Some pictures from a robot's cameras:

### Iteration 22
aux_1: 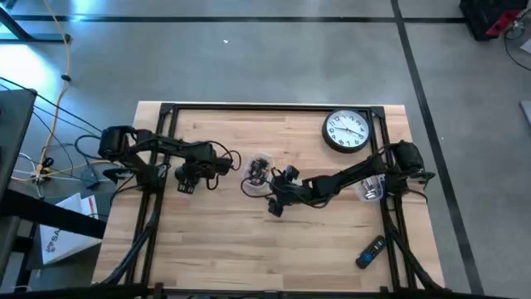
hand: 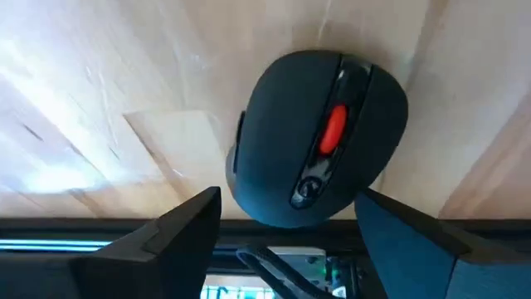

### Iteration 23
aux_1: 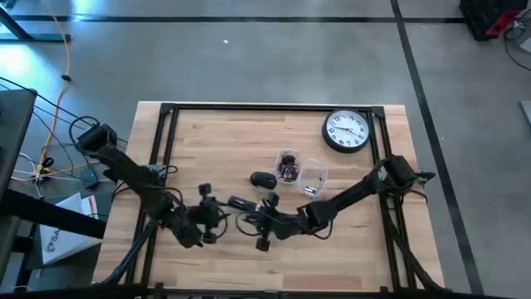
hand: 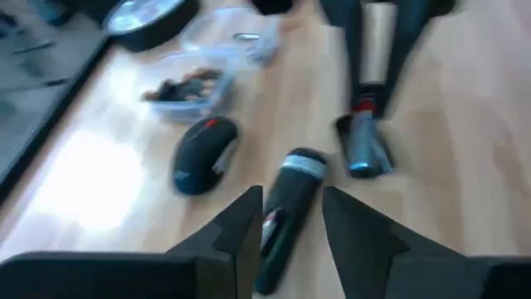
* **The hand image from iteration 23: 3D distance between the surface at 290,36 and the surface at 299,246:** 31.4 centimetres
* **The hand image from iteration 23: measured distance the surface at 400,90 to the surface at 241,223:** 29.0 centimetres
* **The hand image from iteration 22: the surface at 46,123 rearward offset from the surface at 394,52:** 4.5 centimetres
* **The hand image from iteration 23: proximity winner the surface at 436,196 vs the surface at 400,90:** The surface at 436,196
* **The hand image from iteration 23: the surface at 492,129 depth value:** 24.7 centimetres
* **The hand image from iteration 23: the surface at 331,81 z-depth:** 33.9 centimetres
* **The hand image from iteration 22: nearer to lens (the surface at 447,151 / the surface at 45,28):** The surface at 45,28
